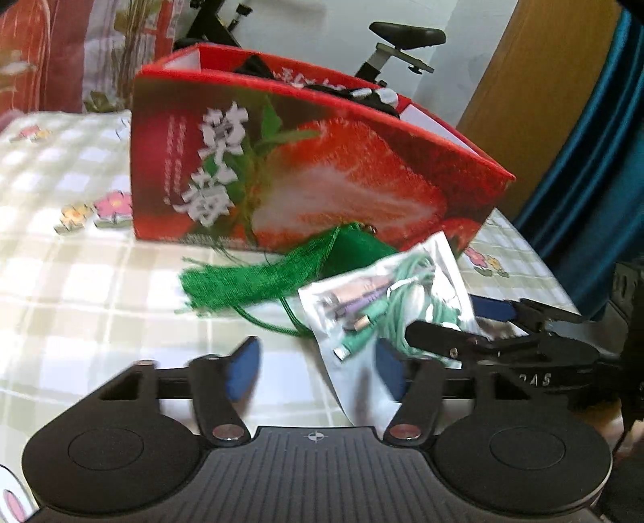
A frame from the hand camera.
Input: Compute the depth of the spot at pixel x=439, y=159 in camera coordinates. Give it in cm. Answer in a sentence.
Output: The depth is 18.2 cm.
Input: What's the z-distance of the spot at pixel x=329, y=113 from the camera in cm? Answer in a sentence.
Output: Its depth is about 14.9 cm.
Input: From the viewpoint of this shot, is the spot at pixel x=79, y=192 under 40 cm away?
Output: Yes
